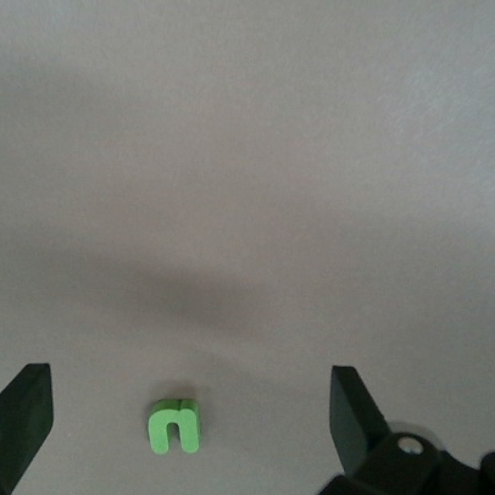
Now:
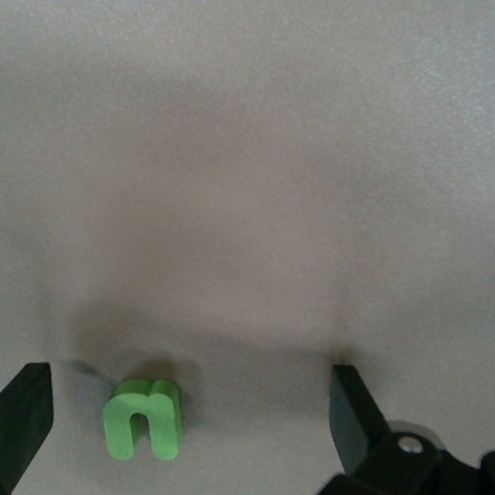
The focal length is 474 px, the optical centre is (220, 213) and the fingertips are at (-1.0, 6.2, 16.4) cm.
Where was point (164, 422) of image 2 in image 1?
[189, 427]
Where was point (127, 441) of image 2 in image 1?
[164, 441]
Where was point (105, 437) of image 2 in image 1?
[149, 439]
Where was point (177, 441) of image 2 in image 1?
[198, 440]
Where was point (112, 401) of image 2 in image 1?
[155, 415]
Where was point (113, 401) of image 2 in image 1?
[155, 415]
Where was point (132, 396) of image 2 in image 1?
[168, 411]
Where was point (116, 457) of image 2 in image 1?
[156, 452]
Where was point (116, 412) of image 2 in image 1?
[157, 422]
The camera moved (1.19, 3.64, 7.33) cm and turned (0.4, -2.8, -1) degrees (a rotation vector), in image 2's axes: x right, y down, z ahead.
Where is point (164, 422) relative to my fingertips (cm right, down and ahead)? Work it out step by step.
Match in image 1: (189, 427)
Lens distortion: small
Without the rotation = (189, 427) rotated by (-0.4, 2.8, 1) degrees = (208, 430)
Shift in x = 208 - 164 = 44 px
Pixels from centre = 208 - 220 = -12 px
Depth = (focal length * move right - pixels from centre * move ahead) / shift = (474 * 1.19 - (-12) * 7.33) / 44 = (564.06 - (-87.96)) / 44 = 652.02 / 44 = 14.8 cm
Right of the camera = (x - centre x) * depth / focal length = (164 - 220) * 14.8 / 474 = -1.7 cm
Down from the camera = (y - centre y) * depth / focal length = (422 - 213) * 14.8 / 474 = 6.5 cm
Offset = (right, down, depth) - fingertips = (-1.7, 6.5, 14.8) - (-1.0, 6.2, 16.4) = (-0.7, 0.3, -1.6) cm
Between the fingers? yes
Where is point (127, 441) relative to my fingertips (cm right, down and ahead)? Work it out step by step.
Match in image 1: (164, 441)
Lens distortion: small
Without the rotation = (164, 441) rotated by (-0.4, 2.8, 1) degrees = (183, 443)
Shift in x = 183 - 127 = 56 px
Pixels from centre = 183 - 220 = -37 px
Depth = (focal length * move right - pixels from centre * move ahead) / shift = (474 * 1.19 - (-37) * 7.33) / 56 = (564.06 - (-271.21)) / 56 = 835.27 / 56 = 14.9 cm
Right of the camera = (x - centre x) * depth / focal length = (127 - 220) * 14.9 / 474 = -2.9 cm
Down from the camera = (y - centre y) * depth / focal length = (441 - 213) * 14.9 / 474 = 7.2 cm
Offset = (right, down, depth) - fingertips = (-2.9, 7.2, 14.9) - (-1.0, 6.2, 16.4) = (-1.9, 1.0, -1.5) cm
Between the fingers? yes
